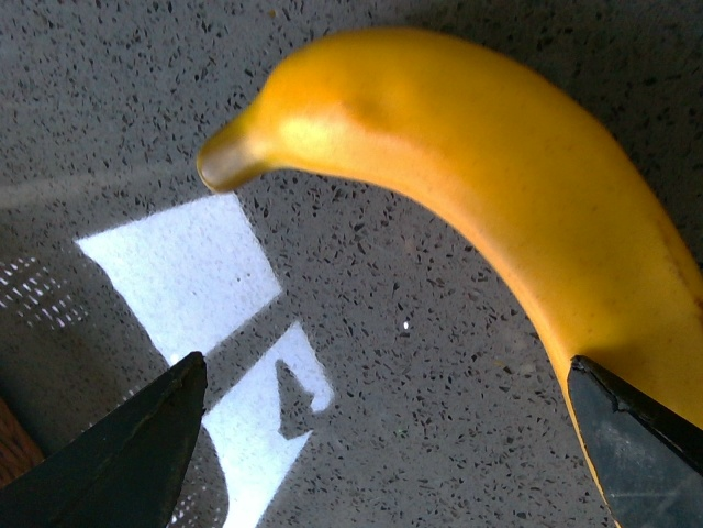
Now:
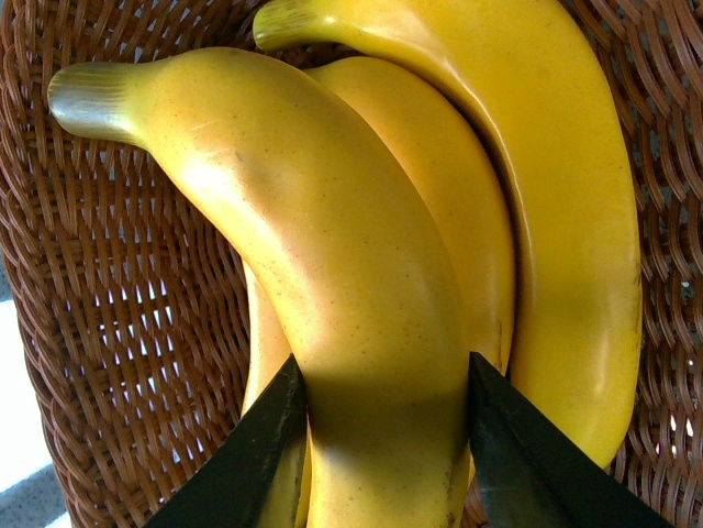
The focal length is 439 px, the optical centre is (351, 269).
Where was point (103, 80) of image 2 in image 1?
moved
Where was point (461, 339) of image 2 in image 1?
moved
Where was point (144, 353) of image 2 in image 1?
out of view
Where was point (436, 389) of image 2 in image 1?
moved
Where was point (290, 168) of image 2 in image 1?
moved
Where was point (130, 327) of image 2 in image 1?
out of view
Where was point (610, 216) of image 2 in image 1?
out of view
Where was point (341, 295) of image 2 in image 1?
moved
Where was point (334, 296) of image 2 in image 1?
moved
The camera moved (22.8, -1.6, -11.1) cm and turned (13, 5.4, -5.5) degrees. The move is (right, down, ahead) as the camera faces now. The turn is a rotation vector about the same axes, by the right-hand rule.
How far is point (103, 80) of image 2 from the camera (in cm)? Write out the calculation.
Match in image 1: it moved, so can't triangulate
Estimated depth ≈ 10.6 cm
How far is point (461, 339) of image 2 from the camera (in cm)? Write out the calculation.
Match in image 1: it moved, so can't triangulate
Estimated depth ≈ 8.8 cm
